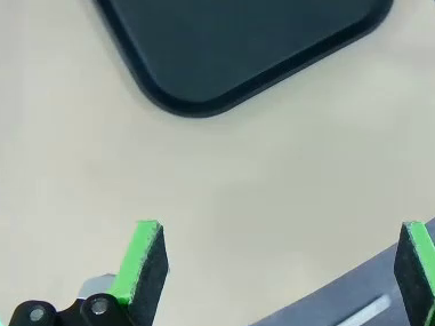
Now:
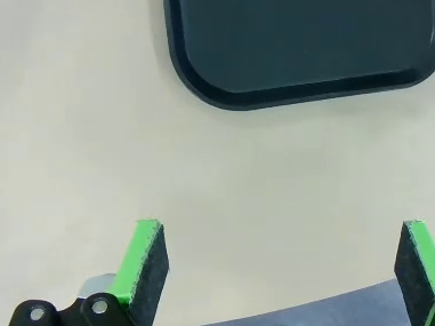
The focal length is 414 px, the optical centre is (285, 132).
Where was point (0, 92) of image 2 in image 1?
[15, 175]
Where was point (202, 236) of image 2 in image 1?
[234, 236]
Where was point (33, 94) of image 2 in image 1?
[42, 166]
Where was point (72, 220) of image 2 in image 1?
[115, 261]
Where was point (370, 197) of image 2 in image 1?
[379, 147]
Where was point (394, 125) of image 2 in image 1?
[374, 71]
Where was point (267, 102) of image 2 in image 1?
[241, 96]
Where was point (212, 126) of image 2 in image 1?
[203, 135]
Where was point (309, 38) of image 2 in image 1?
[258, 24]
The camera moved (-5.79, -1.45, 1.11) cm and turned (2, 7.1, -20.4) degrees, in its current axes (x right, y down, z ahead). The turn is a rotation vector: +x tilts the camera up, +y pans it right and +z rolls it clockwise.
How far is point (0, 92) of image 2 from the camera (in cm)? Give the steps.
Match in image 1: (15, 175)
Lens distortion: too large to triangulate
Depth by eye ≈ 29.8 cm
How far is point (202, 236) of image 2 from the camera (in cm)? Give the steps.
Match in image 1: (234, 236)
Lens distortion: small
Without the rotation = (234, 236) rotated by (-2, -7.1, 20.4) degrees = (144, 220)
Shift in x = 144 - 202 = -58 px
Pixels from centre = 144 - 285 = -141 px
Depth = (focal length · move right - pixels from centre · move ahead) / shift = (414 · (-5.79) - (-141) · 1.11) / (-58) = (-2397.06 - (-156.51)) / (-58) = -2240.55 / (-58) = 38.6 cm
